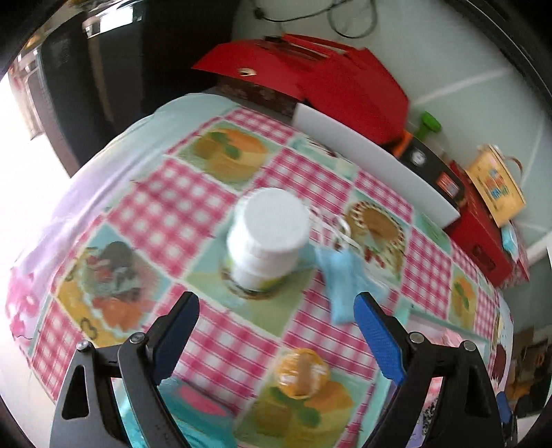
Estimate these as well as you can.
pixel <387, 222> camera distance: 29.3 cm
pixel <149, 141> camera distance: 26.3 cm
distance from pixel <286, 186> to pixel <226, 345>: 20.8 cm
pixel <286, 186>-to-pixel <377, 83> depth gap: 5.1 cm
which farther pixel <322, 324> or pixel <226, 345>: Pixel <322, 324>
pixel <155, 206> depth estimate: 22.2 cm
